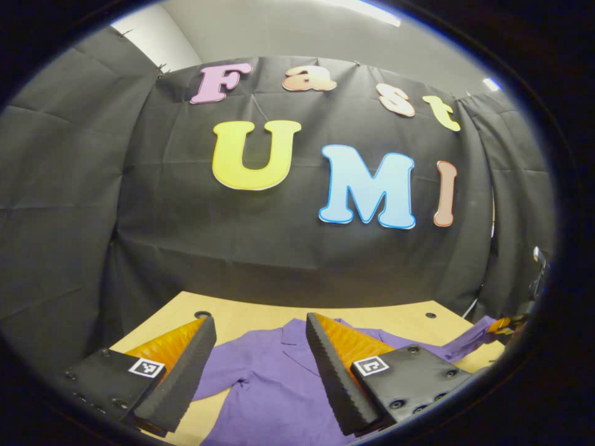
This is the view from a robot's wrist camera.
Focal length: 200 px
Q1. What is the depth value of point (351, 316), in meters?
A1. 0.674 m from the camera.

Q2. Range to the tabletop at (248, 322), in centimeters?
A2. That's 55.3 cm.

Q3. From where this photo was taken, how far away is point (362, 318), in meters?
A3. Maybe 0.654 m.

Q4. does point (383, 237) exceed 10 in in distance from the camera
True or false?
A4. true

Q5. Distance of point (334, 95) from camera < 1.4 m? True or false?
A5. true

